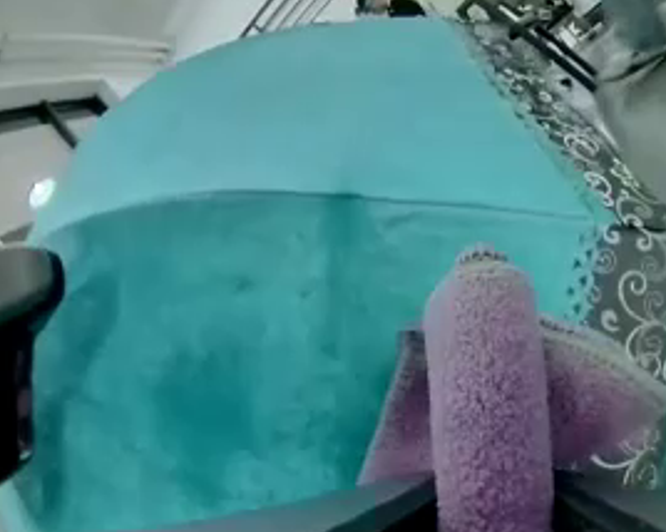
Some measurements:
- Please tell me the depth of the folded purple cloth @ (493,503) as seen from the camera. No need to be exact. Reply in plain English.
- Seen from the camera, the folded purple cloth @ (493,503) lies at a depth of 7 cm.
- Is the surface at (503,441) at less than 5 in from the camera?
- yes
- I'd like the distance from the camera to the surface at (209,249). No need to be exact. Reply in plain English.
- From the viewpoint of this photo, the surface at (209,249) is 19 cm away.
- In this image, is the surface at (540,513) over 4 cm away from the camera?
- yes
